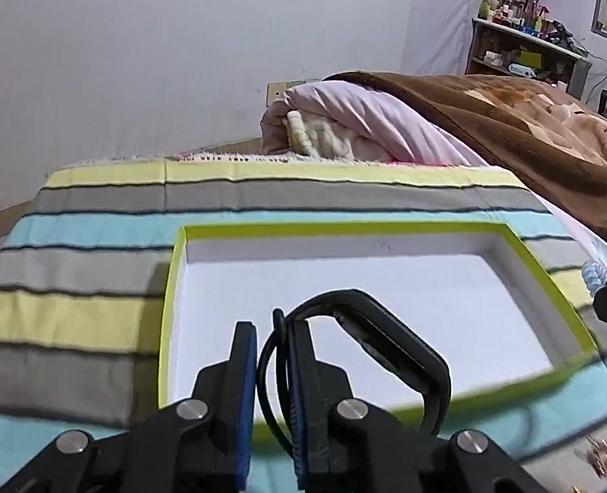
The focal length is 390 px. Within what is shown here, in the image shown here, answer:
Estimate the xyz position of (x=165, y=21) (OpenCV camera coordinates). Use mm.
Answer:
(-413, -694, 1007)

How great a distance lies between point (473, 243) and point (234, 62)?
1.182 m

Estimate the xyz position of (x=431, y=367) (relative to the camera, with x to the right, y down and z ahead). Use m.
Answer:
(0.041, 0.038, 0.116)

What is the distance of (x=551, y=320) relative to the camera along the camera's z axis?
0.259m

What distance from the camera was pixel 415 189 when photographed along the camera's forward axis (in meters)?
0.416

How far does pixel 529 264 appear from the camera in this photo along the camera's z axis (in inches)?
11.43

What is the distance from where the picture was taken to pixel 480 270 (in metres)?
0.317

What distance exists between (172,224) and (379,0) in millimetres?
1625

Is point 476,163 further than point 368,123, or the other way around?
point 368,123

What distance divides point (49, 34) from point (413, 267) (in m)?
1.117

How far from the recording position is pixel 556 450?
18.7 cm

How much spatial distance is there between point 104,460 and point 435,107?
72.4cm

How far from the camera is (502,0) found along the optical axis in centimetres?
192.7

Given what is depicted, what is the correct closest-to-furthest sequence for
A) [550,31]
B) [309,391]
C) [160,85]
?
1. [309,391]
2. [160,85]
3. [550,31]

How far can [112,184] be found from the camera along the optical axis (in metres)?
0.363

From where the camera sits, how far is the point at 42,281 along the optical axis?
0.247 meters

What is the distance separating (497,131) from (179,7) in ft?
3.217

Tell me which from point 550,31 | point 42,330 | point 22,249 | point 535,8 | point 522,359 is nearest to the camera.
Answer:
point 42,330

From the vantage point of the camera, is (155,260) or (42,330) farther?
(155,260)

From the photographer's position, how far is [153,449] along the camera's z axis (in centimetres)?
6.3

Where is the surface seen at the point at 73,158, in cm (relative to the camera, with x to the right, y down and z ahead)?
(-73.1, -27.8, 107.3)

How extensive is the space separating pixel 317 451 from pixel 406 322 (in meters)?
0.206

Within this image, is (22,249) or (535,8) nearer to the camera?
(22,249)
